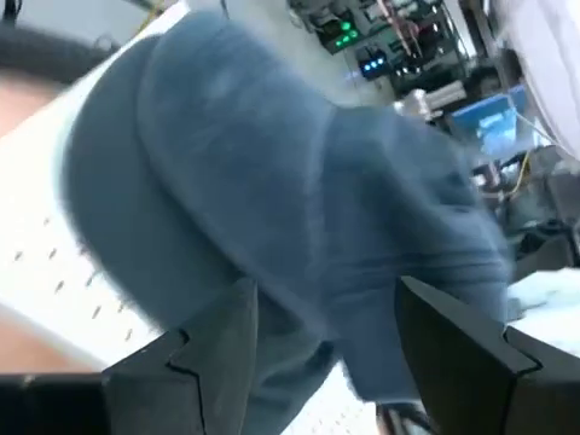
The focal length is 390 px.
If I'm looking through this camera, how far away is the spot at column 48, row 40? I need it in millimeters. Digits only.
321

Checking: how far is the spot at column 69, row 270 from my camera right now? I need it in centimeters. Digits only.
13.7

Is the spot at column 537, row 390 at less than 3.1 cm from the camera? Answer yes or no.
No

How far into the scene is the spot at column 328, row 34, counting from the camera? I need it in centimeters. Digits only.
441.0

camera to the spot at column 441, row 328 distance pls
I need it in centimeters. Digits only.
7.9

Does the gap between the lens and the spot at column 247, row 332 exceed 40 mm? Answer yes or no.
Yes

